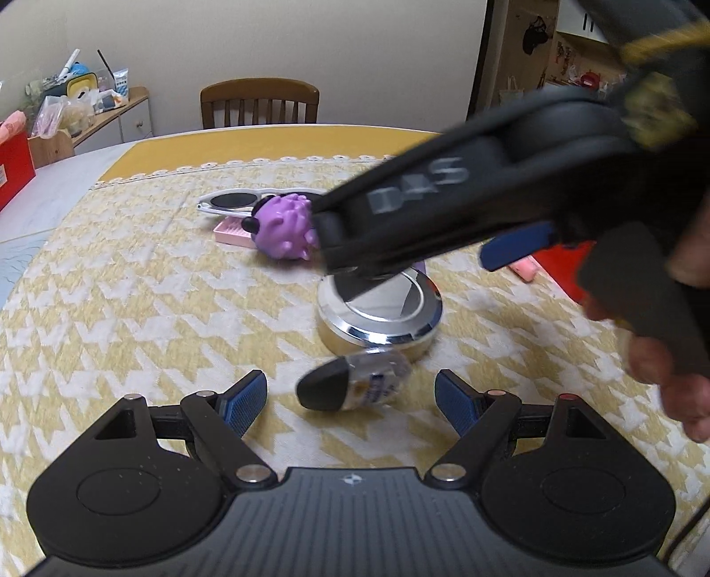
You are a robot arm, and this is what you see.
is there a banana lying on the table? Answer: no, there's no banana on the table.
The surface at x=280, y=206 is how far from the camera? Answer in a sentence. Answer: The surface at x=280, y=206 appears at a camera distance of 22.3 cm.
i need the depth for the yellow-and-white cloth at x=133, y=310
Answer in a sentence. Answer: The yellow-and-white cloth at x=133, y=310 lies at roughly 19.8 cm from the camera.
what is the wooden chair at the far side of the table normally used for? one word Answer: sitting
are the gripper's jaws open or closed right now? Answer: they're open
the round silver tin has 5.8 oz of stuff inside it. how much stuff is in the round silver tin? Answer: 5.8 oz
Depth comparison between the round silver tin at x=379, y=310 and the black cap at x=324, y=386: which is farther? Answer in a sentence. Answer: Between the round silver tin at x=379, y=310 and the black cap at x=324, y=386, the one lying at greater depth is the round silver tin.
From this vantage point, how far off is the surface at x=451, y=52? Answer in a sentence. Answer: The estimated depth of the surface at x=451, y=52 from the camera is 103.6 cm.
